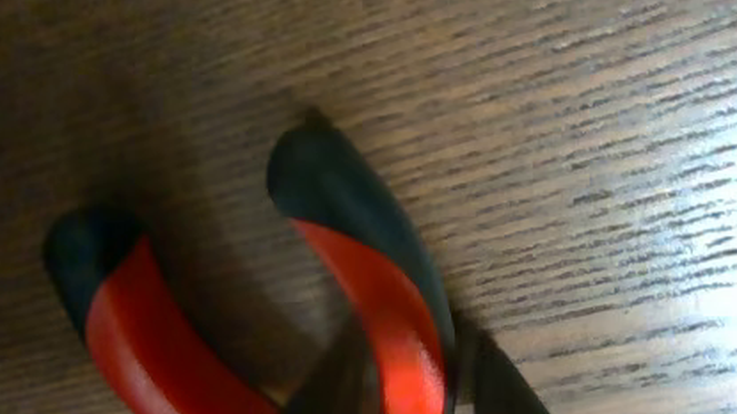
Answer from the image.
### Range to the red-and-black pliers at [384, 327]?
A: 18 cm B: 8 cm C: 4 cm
B

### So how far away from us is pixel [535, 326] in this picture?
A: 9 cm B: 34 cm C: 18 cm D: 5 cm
A

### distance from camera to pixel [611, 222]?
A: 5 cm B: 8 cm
B

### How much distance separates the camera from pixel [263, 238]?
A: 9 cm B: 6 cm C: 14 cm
A

